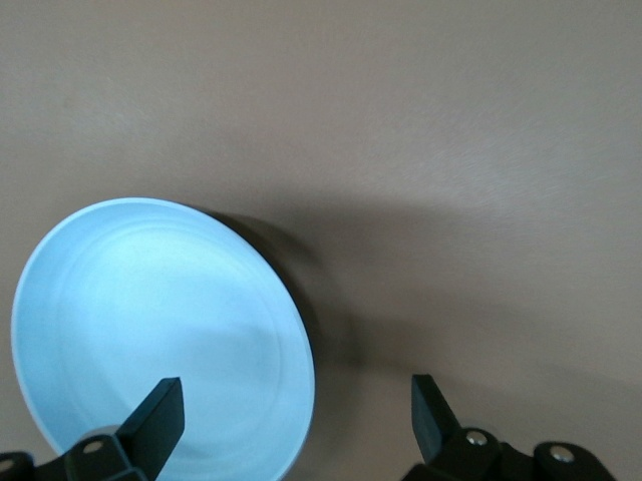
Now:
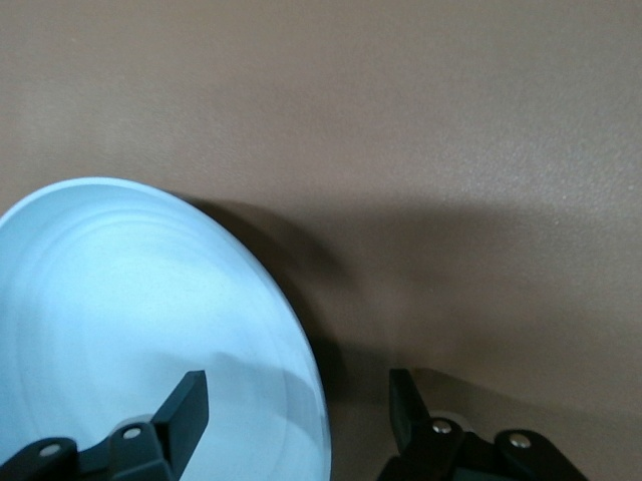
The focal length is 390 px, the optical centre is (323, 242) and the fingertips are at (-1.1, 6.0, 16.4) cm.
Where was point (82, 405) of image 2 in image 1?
[115, 376]
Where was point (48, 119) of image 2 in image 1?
[84, 142]
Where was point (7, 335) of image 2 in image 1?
[49, 324]
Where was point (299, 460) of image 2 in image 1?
[288, 405]
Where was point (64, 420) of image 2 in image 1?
[100, 388]
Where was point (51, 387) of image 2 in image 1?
[88, 363]
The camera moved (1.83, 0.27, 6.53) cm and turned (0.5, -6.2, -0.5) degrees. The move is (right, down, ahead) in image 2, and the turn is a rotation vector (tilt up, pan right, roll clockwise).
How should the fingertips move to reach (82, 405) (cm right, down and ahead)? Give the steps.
Same point in image 1: (115, 376)
Lens distortion: small
With the camera's turn undone = (115, 376) rotated by (-0.5, 6.2, 0.5) degrees = (165, 372)
Disparity in x = 165 - 82 = 83 px
Pixels from centre = 165 - 323 = -158 px
Depth = (focal length * move right - pixels from centre * move ahead) / disparity = (390 * 1.83 - (-158) * 6.53) / 83 = (713.7 - (-1031.74)) / 83 = 1745.44 / 83 = 21.0 cm
Right of the camera ≈ -13.2 cm
Down from the camera ≈ 8.9 cm
Offset = (right, down, depth) - fingertips = (-13.2, 8.9, 21.0) - (-1.1, 6.0, 16.4) = (-12.1, 2.9, 4.6) cm
Would closing now pinch that exact spot? no
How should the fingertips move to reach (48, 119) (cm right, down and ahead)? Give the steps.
Same point in image 1: (84, 142)
Lens distortion: small
With the camera's turn undone = (84, 142) rotated by (-0.5, 6.2, 0.5) degrees = (140, 149)
Disparity in x = 140 - 48 = 92 px
Pixels from centre = 140 - 323 = -183 px
Depth = (focal length * move right - pixels from centre * move ahead) / disparity = (390 * 1.83 - (-183) * 6.53) / 92 = (713.7 - (-1194.99)) / 92 = 1908.69 / 92 = 20.7 cm
Right of the camera ≈ -14.8 cm
Down from the camera ≈ -6.6 cm
Offset = (right, down, depth) - fingertips = (-14.8, -6.6, 20.7) - (-1.1, 6.0, 16.4) = (-13.7, -12.6, 4.3) cm
Would closing now pinch that exact spot? no
